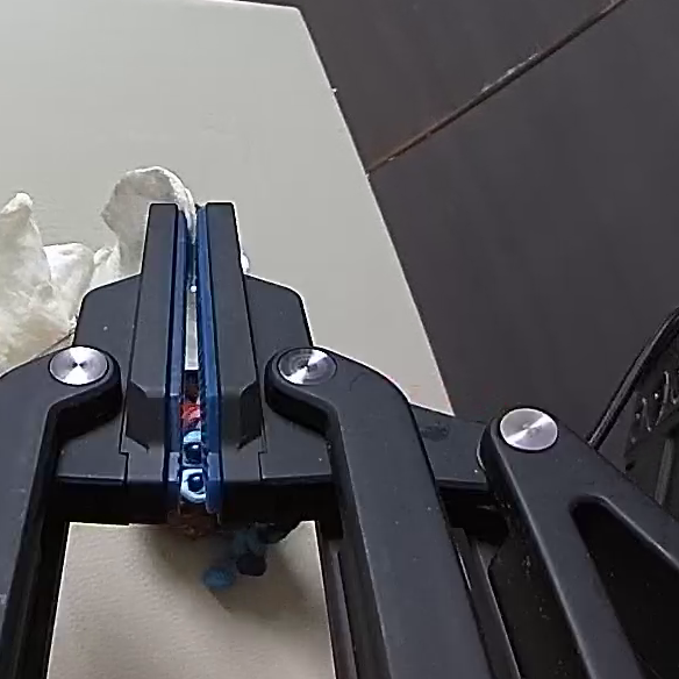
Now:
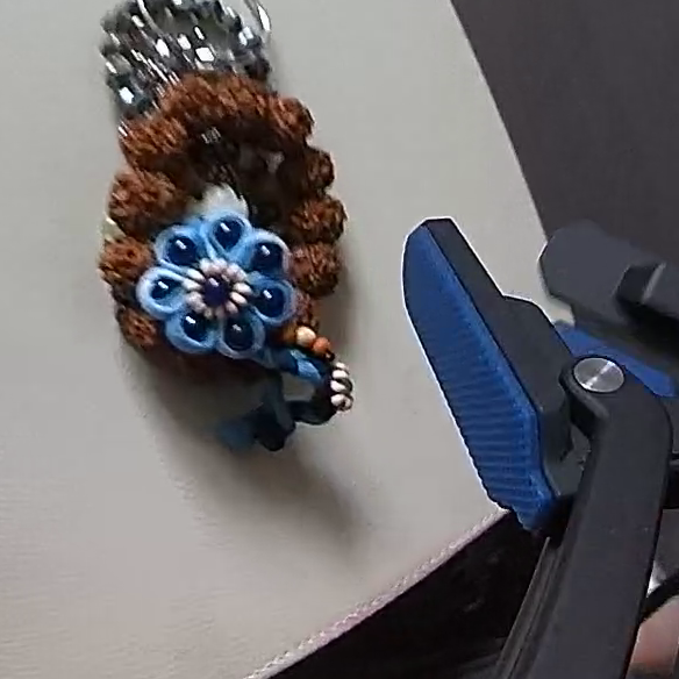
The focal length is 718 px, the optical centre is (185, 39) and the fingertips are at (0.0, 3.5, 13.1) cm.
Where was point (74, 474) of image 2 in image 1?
[95, 603]
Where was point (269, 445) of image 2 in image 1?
[252, 573]
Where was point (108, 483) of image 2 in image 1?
[121, 609]
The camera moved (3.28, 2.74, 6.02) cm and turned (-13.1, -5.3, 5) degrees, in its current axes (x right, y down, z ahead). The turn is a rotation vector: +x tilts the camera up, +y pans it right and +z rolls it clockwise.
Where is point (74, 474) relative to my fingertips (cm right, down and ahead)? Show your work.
In image 1: (95, 603)
Lens distortion: significant, but it mostly cancels in the depth
With the camera's turn undone = (95, 603) rotated by (13.1, 5.3, -5) degrees = (206, 375)
Disparity in x = 206 - 74 = 132 px
Pixels from centre = 206 - 185 = 21 px
Depth = (focal length * move right - pixels from centre * move ahead) / disparity = (718 * 3.28 - 21 * 6.02) / 132 = (2355.04 - 126.42) / 132 = 2228.62 / 132 = 16.9 cm
Right of the camera ~ -3.0 cm
Down from the camera ~ 11.9 cm
Offset = (right, down, depth) - fingertips = (-3.0, 11.9, 16.9) - (0.0, 3.5, 13.1) = (-3.0, 8.4, 3.8) cm
Between the fingers? no
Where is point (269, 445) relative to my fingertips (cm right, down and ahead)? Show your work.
In image 1: (252, 573)
Lens distortion: too large to triangulate
Depth by eye ~ 18.2 cm
Right of the camera ~ 2.4 cm
Down from the camera ~ 11.7 cm
Offset = (right, down, depth) - fingertips = (2.4, 11.7, 18.2) - (0.0, 3.5, 13.1) = (2.4, 8.2, 5.1) cm
Between the fingers? no
